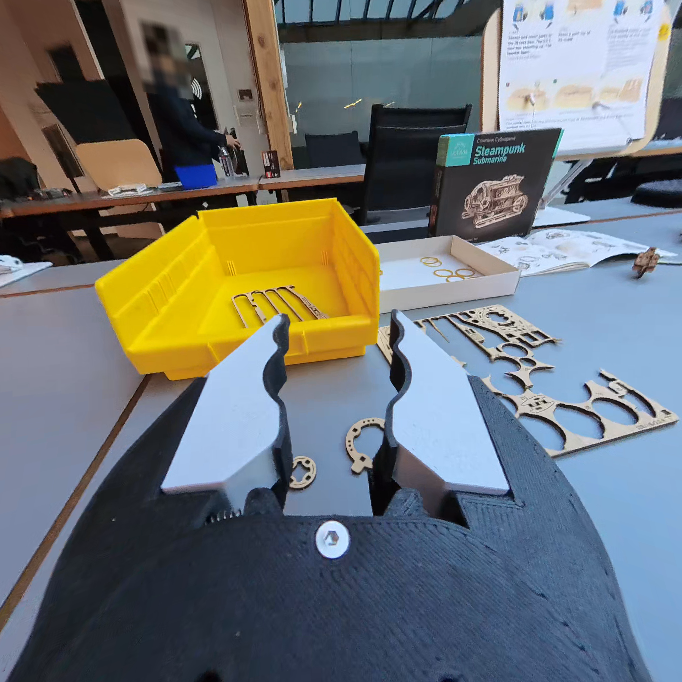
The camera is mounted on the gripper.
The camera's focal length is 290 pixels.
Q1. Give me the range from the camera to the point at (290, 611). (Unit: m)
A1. 0.042 metres

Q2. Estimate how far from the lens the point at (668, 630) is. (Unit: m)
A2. 0.119 metres

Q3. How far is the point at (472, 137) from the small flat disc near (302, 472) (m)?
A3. 0.521 metres

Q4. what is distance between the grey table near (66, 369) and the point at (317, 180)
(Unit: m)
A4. 1.590 metres

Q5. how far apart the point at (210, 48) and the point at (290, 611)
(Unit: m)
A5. 4.965 metres

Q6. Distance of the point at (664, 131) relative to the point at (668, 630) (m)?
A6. 4.437 metres

